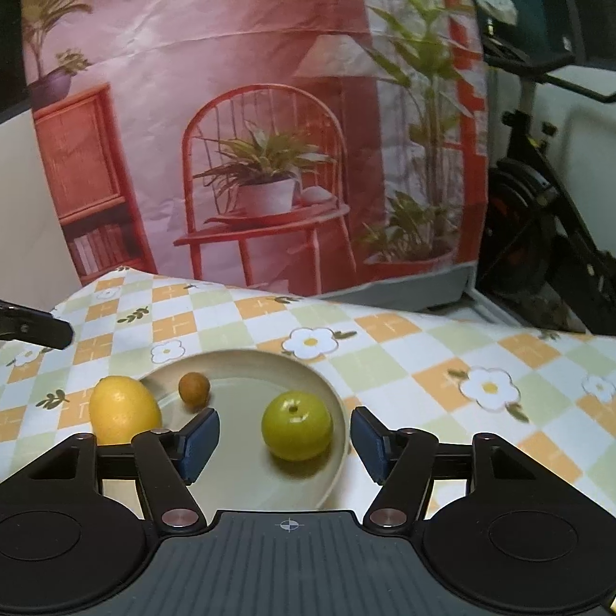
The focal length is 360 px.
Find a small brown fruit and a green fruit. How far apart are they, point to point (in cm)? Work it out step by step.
Small brown fruit: at (194, 387), depth ≈ 27.9 cm
Green fruit: at (297, 425), depth ≈ 21.9 cm
Gap in the image plane ≈ 8.3 cm
Depth gap = 27.9 - 21.9 = 6.0 cm
Total distance = √(gap in the image plane² + depth gap²) = √(8.3² + 6.0²) = 10.2 cm
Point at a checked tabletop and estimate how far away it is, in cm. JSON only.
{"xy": [515, 379], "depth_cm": 26.6}
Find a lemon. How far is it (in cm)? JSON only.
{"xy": [124, 410], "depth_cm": 22.8}
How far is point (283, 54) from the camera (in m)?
0.641
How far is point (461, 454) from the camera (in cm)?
8.4
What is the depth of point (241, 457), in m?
0.241
